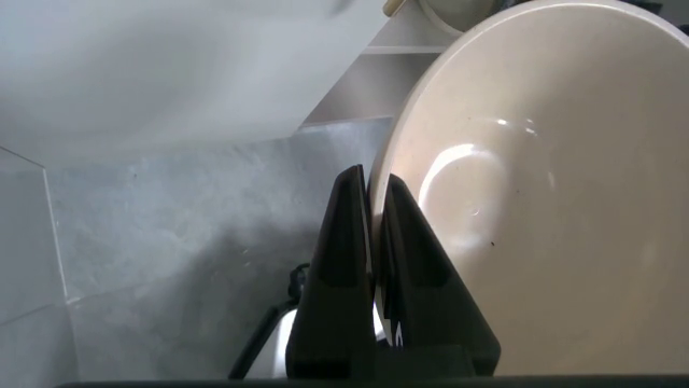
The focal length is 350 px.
How far is pixel 106,363 from me, looking through this camera? Give it in cm. Round it.

It's 63 centimeters away.

Distance of pixel 237,267 relative to pixel 106,363? Give it in cm. Round it.

About 28 centimeters, straight-line.

Please compare pixel 332,22 and pixel 138,236 and say which is nearer to the camera.

Pixel 332,22 is closest.

